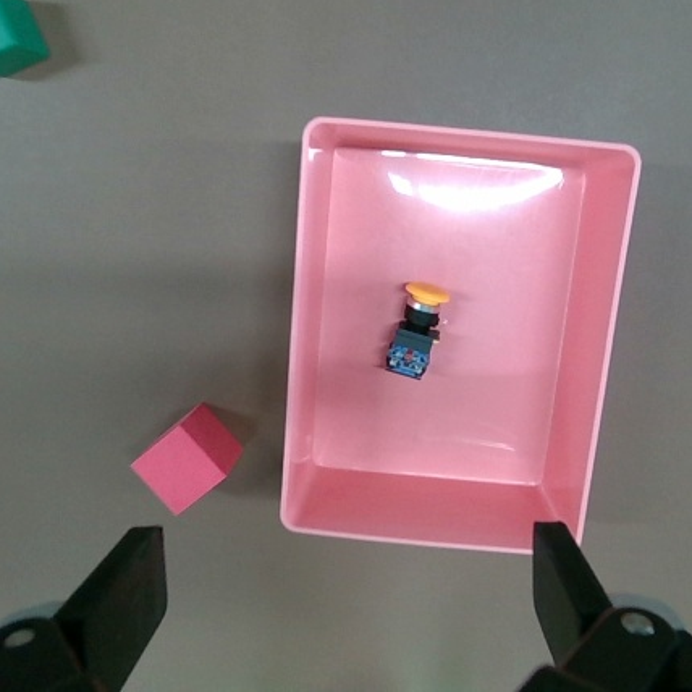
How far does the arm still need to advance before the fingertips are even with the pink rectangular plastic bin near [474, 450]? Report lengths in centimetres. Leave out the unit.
40.7
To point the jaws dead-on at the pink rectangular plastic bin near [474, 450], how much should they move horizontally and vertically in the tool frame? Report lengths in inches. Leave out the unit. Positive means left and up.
(-3.7, -4.8)
